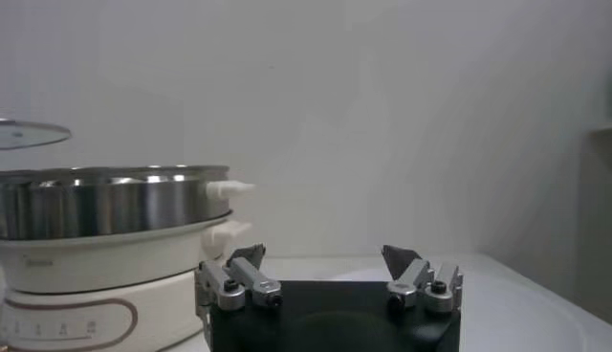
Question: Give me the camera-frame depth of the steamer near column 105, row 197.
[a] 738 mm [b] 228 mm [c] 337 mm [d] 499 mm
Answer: c

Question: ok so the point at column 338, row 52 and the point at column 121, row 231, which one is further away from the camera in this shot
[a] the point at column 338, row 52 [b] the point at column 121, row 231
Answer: a

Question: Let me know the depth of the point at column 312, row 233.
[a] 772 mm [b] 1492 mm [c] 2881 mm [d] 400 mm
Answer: a

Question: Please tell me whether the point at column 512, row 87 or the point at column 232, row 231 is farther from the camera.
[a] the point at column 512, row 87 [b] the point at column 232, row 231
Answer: a

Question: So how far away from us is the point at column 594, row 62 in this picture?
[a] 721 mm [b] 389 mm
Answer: a

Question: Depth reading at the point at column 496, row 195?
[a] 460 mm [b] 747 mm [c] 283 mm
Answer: b

